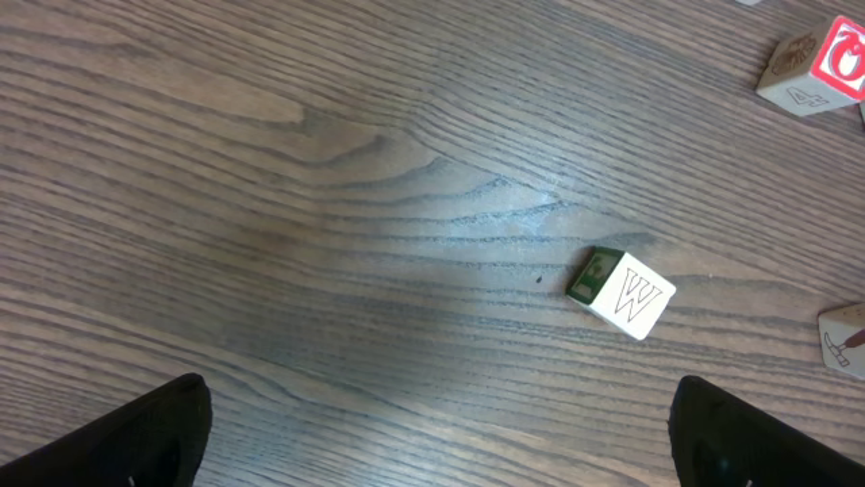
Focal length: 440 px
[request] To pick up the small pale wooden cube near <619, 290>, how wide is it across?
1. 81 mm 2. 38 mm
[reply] 2
